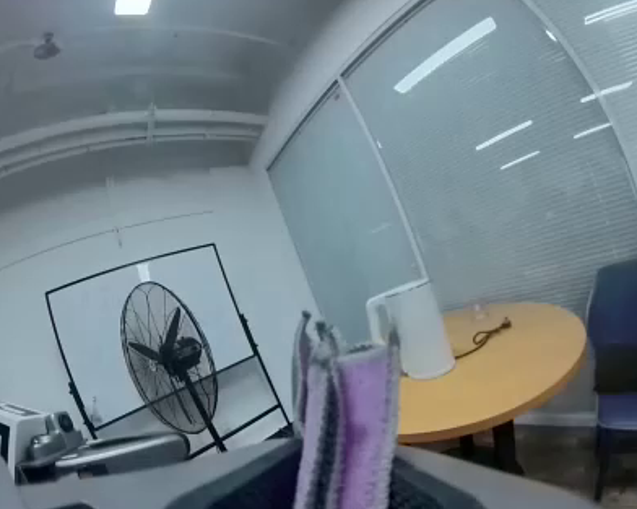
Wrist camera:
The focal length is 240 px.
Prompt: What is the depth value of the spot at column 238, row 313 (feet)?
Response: Around 5.7 feet

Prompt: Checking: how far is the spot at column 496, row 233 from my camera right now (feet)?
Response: Around 3.3 feet

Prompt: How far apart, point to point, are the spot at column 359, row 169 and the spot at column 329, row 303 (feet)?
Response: Around 3.5 feet

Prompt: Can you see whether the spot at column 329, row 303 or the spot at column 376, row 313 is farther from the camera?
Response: The spot at column 329, row 303

